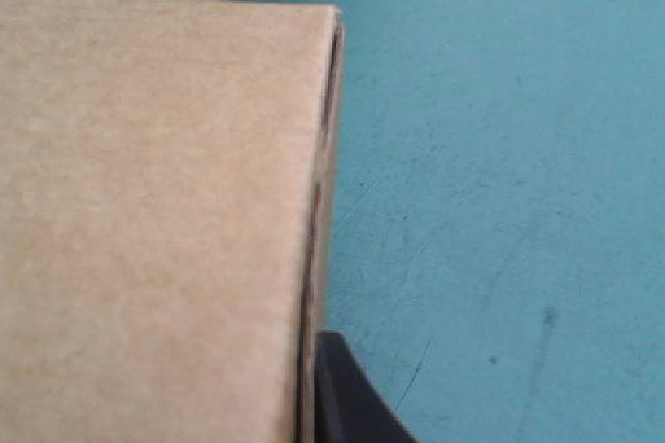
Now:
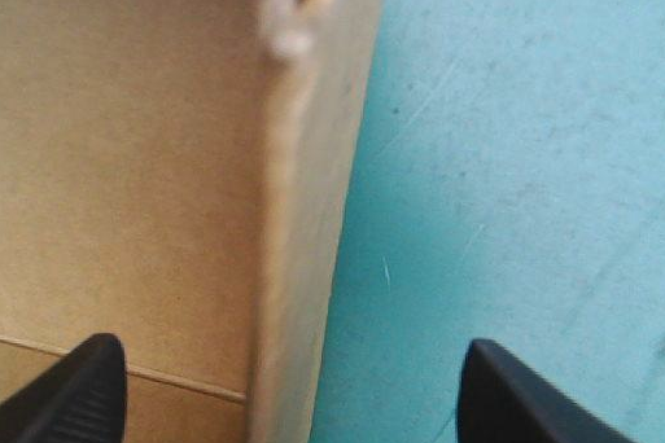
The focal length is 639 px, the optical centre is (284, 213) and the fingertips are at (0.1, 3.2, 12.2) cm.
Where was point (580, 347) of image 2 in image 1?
[495, 319]
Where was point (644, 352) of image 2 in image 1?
[536, 321]
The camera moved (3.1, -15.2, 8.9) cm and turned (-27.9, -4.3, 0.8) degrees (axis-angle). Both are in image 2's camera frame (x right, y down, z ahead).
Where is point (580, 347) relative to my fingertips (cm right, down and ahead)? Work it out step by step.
In image 1: (495, 319)
Lens distortion: small
Corrected for the turn = (495, 319) rotated by (27.9, 4.3, -0.8) degrees = (560, -6)
Parallax in y = -6 - 347 = -353 px
Pixels from centre = -6 - 213 = -219 px
Depth = (focal length · move down - pixels from centre · move ahead) / parallax = (639 · (-15.2) - (-219) · 8.9) / (-353) = (-9712.8 - (-1949.1)) / (-353) = -7763.7 / (-353) = 22.0 cm
Right of the camera = (x - centre x) · depth / focal length = (580 - 284) · 22.0 / 639 = 10.2 cm
Down from the camera = (y - centre y) · depth / focal length = (347 - 213) · 22.0 / 639 = 4.6 cm
Offset = (right, down, depth) - fingertips = (10.2, 4.6, 22.0) - (0.1, 3.2, 12.2) = (10.1, 1.4, 9.8) cm
Between the fingers? no
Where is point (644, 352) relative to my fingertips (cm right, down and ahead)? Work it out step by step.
In image 1: (536, 321)
Lens distortion: small
Corrected for the turn = (536, 321) rotated by (27.9, 4.3, -0.8) degrees = (605, -5)
Parallax in y = -5 - 352 = -357 px
Pixels from centre = -5 - 213 = -218 px
Depth = (focal length · move down - pixels from centre · move ahead) / parallax = (639 · (-15.2) - (-218) · 8.9) / (-357) = (-9712.8 - (-1940.2)) / (-357) = -7772.6 / (-357) = 21.8 cm
Right of the camera ≈ 12.1 cm
Down from the camera ≈ 4.7 cm
Offset = (right, down, depth) - fingertips = (12.1, 4.7, 21.8) - (0.1, 3.2, 12.2) = (12.0, 1.5, 9.6) cm
Between the fingers? no
